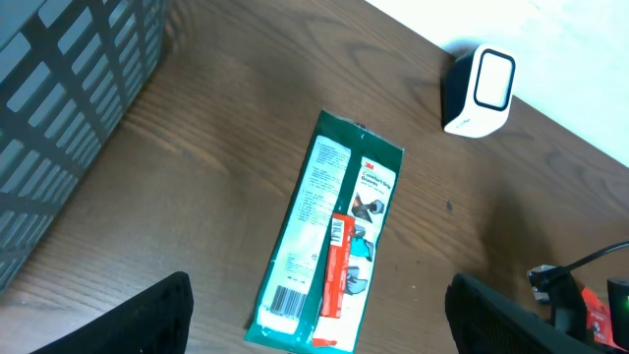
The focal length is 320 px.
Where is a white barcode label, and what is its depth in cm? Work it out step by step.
Pixel: (289, 299)
Opposite edges: (273, 298), (302, 308)
Apparent span = sqrt((302 - 273)**2 + (308 - 298)**2) = 31 px
Real span ~ 3.6 cm
Distance from the camera = focal length * real span / apparent span = 320 * 3.6 / 31 = 37.2 cm
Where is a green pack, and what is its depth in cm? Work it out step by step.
Pixel: (352, 162)
Opposite edges: (282, 225), (375, 254)
Apparent span = sqrt((375 - 282)**2 + (254 - 225)**2) = 97 px
Real span ~ 12.8 cm
Distance from the camera = focal length * real span / apparent span = 320 * 12.8 / 97 = 42.2 cm
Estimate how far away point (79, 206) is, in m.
0.320
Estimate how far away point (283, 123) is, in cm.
41.9
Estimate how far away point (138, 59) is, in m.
0.296
